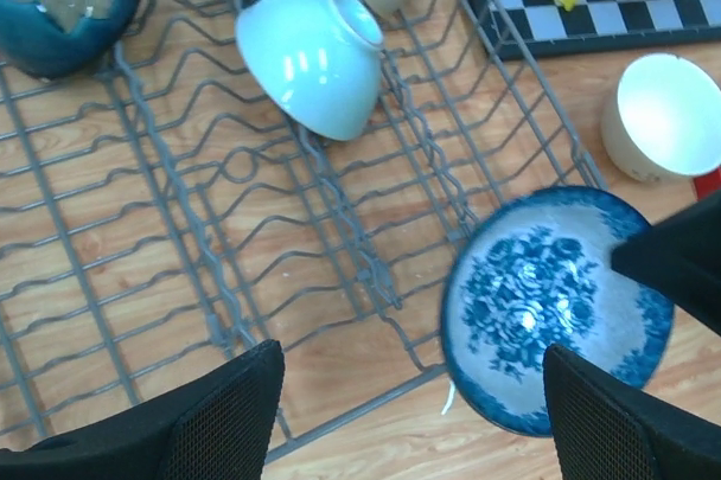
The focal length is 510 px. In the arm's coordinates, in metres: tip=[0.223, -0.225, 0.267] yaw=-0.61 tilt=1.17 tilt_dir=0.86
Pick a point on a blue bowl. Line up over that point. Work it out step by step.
Blue bowl: at (538, 295)
Going straight down, the gripper lands at: (334, 403)
Error right in the image ≈ 0.094 m
Error up in the image ≈ 0.052 m
Image right, in the arm's axes = (cos(yaw), sin(yaw)) = (cos(-0.61), sin(-0.61)) = (0.820, -0.573)
Image up, in the arm's axes = (-sin(yaw), cos(yaw)) = (0.573, 0.820)
Move = error right · image right + error up · image up = 0.094 · (0.820, -0.573) + 0.052 · (0.573, 0.820) = (0.107, -0.011) m
New position = tip + move = (0.223, -0.225) + (0.107, -0.011) = (0.330, -0.236) m
Distance to move = √(0.107² + (-0.011)²) = 0.108 m
Lined up already (within 0.02 m)? 0.108 ≥ 0.02, so no
